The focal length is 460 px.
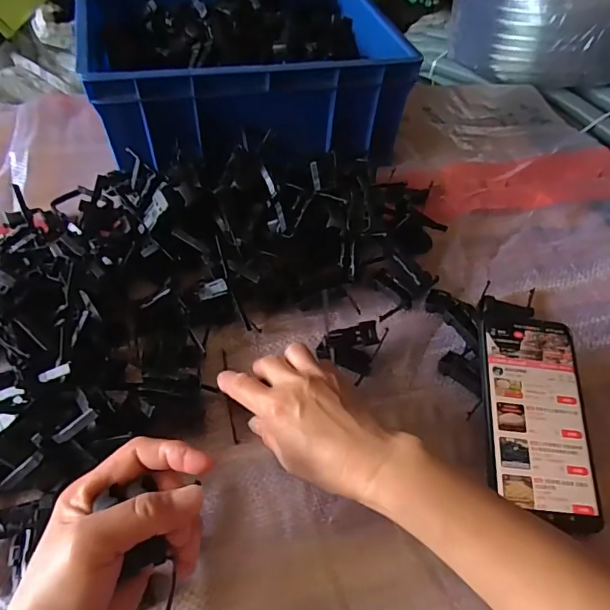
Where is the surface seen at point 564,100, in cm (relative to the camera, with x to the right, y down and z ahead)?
(41.7, -32.6, 74.7)

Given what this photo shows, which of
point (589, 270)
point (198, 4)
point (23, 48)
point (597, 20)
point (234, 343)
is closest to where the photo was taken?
point (234, 343)

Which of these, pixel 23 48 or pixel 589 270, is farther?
pixel 23 48

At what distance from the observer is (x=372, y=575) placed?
0.290 metres

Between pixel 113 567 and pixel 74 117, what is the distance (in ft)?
1.886

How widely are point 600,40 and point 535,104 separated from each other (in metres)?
0.123

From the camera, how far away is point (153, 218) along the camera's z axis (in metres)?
0.421

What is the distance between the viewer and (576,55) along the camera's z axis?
70.8 centimetres

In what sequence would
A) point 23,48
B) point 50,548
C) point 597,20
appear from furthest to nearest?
point 23,48 > point 597,20 > point 50,548

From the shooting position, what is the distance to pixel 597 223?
0.534 meters

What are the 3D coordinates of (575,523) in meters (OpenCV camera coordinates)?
(0.189, 0.152, 0.305)

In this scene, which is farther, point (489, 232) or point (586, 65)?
point (586, 65)

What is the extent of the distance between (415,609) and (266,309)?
0.861 feet

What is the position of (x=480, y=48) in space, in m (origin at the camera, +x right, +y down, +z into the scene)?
(0.310, -0.448, 0.831)

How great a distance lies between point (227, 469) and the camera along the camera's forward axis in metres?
0.333

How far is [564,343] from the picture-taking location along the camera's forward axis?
0.375 meters

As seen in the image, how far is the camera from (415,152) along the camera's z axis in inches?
23.76

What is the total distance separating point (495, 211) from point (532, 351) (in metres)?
0.220

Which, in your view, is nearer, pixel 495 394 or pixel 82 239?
pixel 495 394

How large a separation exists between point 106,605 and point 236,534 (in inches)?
4.12

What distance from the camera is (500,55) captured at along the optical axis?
32.24 inches

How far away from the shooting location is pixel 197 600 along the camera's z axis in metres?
0.279

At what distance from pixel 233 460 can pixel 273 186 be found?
0.248m
